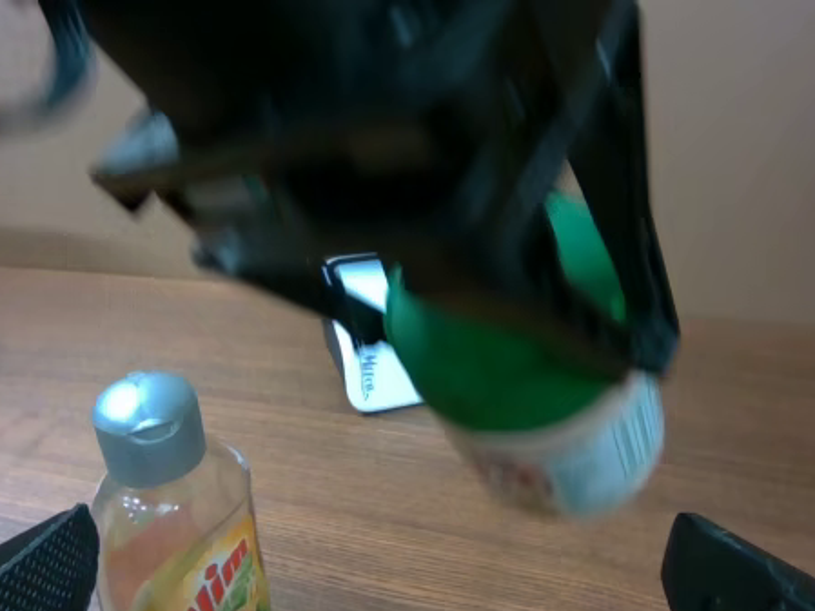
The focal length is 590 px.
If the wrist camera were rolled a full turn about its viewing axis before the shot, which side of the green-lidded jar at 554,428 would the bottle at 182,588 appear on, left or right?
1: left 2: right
1

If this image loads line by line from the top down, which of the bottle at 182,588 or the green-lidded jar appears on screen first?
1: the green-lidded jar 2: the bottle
1

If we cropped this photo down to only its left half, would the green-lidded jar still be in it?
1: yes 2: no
2

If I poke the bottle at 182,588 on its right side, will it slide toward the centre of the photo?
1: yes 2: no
2

